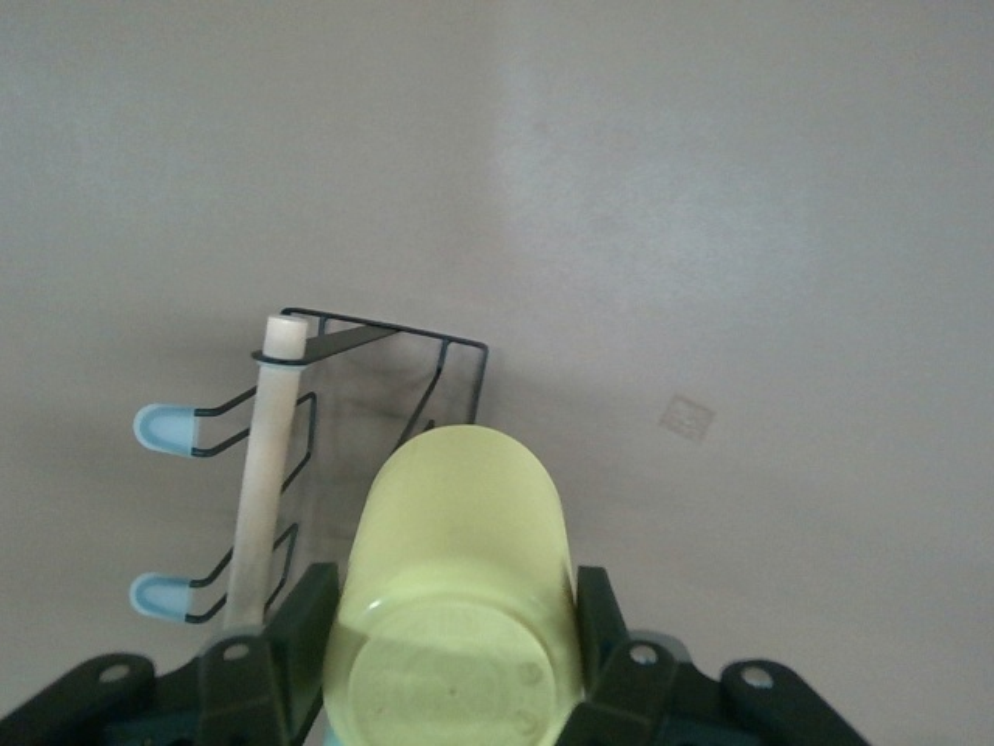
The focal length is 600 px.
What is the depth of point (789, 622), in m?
0.395
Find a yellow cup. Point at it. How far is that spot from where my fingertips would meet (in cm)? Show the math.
Where the fingertips would meet: at (461, 594), depth ≈ 16.4 cm
Yellow cup: at (454, 648), depth ≈ 12.1 cm
Forward = object depth - fingertip depth = 12.1 - 16.4 = -4.3 cm
Right of the fingertips ≈ 0.1 cm
Down from the fingertips ≈ -0.4 cm
Straight-line distance = √(forward² + right² + down²) = √((-4.3)² + 0.1² + (-0.4)²) = 4.3 cm
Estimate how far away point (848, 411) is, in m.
0.375
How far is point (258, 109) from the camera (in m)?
0.369
